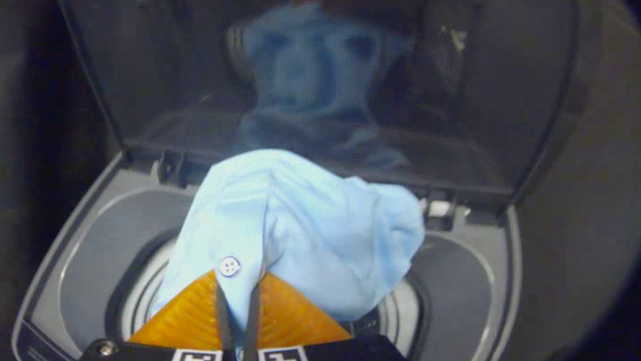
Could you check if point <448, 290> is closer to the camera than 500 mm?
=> yes
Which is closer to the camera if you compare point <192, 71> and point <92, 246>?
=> point <192, 71>
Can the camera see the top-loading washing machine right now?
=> yes
